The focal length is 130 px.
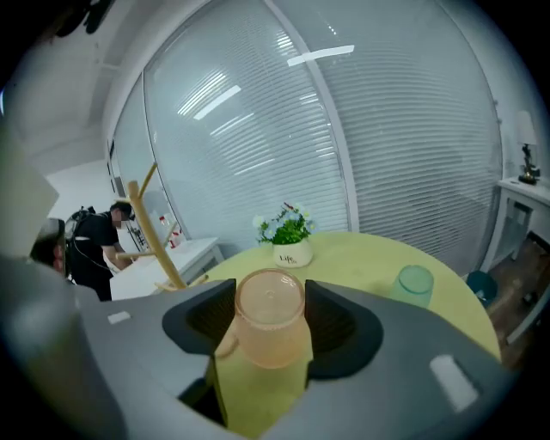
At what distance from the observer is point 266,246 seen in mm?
558

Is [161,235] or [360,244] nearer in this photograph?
[360,244]

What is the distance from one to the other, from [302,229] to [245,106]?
558mm

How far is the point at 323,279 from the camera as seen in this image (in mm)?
292

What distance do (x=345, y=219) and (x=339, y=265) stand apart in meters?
0.27

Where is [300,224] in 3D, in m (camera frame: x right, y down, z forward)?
(0.067, 0.018, 0.330)

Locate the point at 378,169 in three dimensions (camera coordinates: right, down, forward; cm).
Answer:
(38.7, -17.9, 38.9)

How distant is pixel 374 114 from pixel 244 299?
0.61 meters

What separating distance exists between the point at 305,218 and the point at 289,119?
0.40m

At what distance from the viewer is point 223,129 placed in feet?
1.68

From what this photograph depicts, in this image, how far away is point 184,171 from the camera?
26.35 inches

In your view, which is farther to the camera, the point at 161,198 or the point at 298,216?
the point at 161,198

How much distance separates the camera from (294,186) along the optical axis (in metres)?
0.53

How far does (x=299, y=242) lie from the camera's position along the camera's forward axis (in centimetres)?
35.1

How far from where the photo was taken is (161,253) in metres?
0.18

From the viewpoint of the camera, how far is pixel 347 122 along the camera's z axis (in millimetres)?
362

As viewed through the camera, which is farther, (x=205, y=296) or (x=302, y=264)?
(x=302, y=264)
